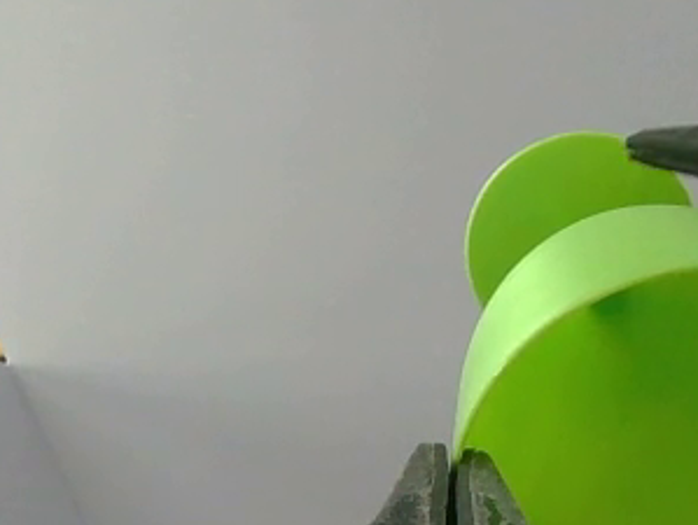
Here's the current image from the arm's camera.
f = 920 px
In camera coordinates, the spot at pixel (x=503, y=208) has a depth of 283 millimetres.
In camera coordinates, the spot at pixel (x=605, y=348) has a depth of 183 millimetres.
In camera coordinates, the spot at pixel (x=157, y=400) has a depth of 785 millimetres.
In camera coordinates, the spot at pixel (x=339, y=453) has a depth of 739 millimetres.
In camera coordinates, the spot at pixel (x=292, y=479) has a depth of 744 millimetres.
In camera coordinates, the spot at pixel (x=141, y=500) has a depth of 770 millimetres.
